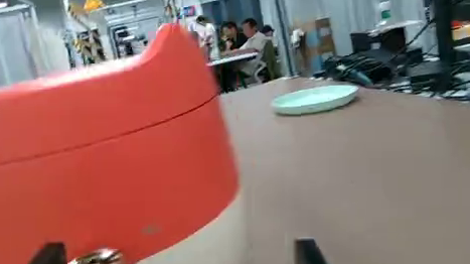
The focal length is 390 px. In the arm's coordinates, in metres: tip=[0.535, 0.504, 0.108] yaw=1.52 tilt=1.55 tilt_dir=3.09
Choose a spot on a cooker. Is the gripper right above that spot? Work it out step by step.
Cooker: at (99, 195)
Going straight down, the gripper lands: below the picture
Error right in the picture ≈ -0.040 m
Error up in the picture ≈ 0.030 m
Picture right, in the arm's axes = (cos(yaw), sin(yaw)) = (cos(1.52), sin(1.52)) = (0.051, 0.999)
Picture up, in the arm's axes = (-sin(yaw), cos(yaw)) = (-0.999, 0.051)
Move = error right × picture right + error up × picture up = -0.040 × (0.051, 0.999) + 0.030 × (-0.999, 0.051) = (-0.032, -0.038) m
Goal = tip + move = (0.535, 0.504) + (-0.032, -0.038) = (0.503, 0.466) m
Length of the move = √((-0.032)² + (-0.038)²) = 0.050 m
Lined up (within 0.02 m)? 0.050 ≥ 0.02, so no
